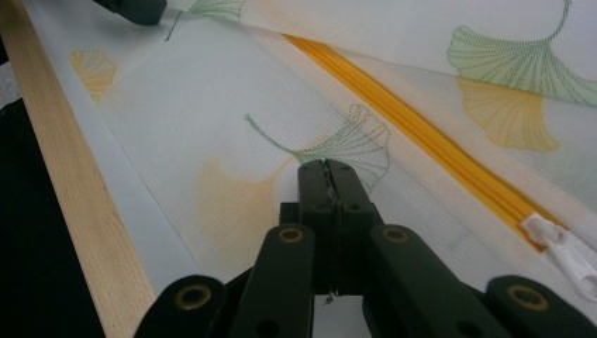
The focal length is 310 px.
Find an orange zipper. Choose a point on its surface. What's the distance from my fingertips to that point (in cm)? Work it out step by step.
Where the fingertips would meet: at (322, 186), depth ≈ 11.2 cm
Orange zipper: at (414, 134), depth ≈ 11.4 cm
Forward = object depth − fingertip depth = 11.4 − 11.2 = 0.2 cm
Right of the fingertips ≈ 3.5 cm
Down from the fingertips ≈ -1.9 cm
Straight-line distance = √(forward² + right² + down²) = √(0.2² + 3.5² + (-1.9)²) = 4.0 cm
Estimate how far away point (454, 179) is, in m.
0.105
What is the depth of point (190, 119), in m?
0.137
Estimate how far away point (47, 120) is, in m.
0.180
